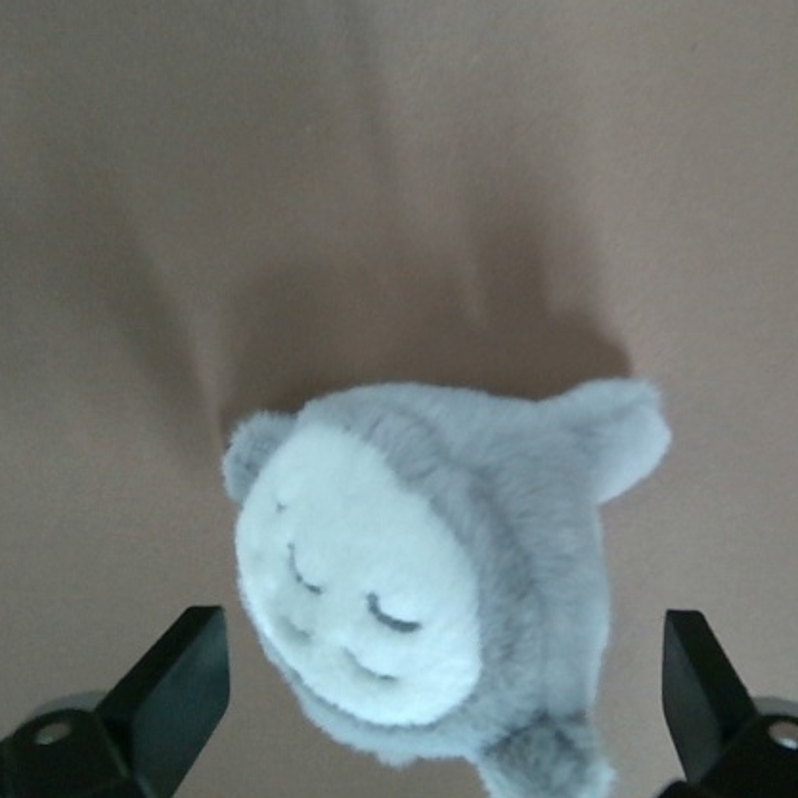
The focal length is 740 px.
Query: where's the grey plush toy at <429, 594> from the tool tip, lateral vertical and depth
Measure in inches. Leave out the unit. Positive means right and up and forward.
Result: [-0.1, 0.9, -0.9]
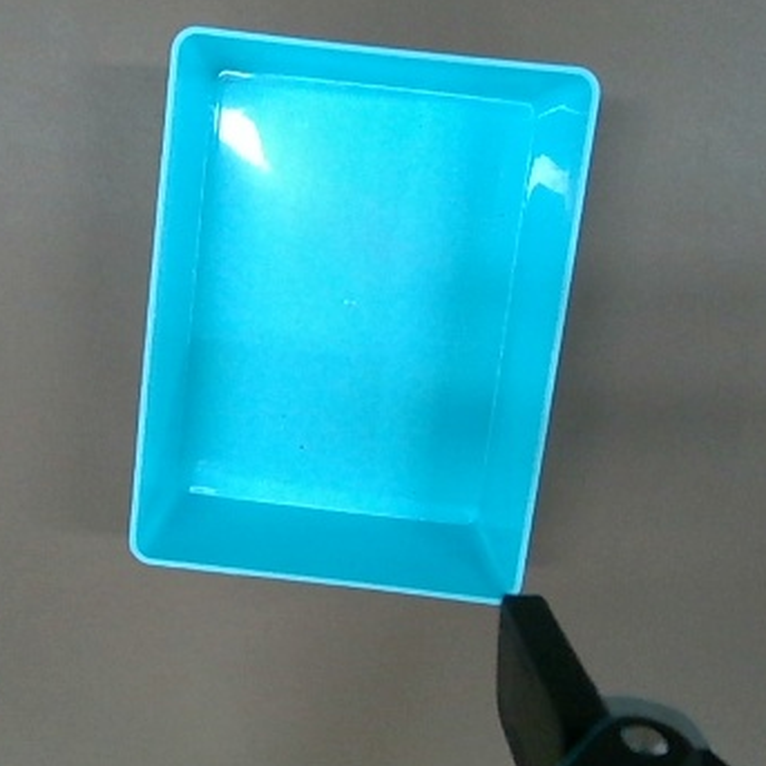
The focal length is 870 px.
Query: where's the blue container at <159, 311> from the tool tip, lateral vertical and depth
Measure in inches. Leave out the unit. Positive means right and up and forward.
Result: [-2.9, 1.3, 14.5]
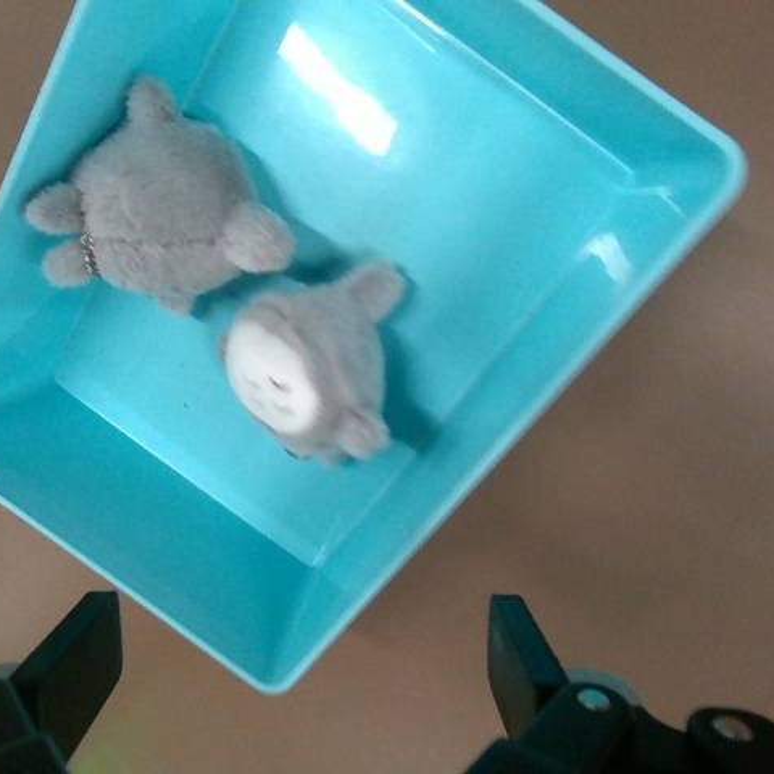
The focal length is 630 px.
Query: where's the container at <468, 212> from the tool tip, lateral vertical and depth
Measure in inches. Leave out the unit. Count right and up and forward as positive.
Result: [3.0, 5.6, 7.1]
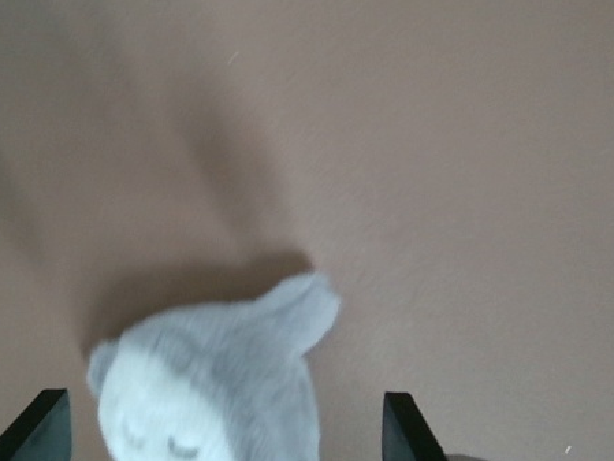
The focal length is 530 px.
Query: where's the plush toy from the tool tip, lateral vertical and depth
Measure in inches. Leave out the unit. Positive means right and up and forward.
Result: [-0.2, -0.4, 0.5]
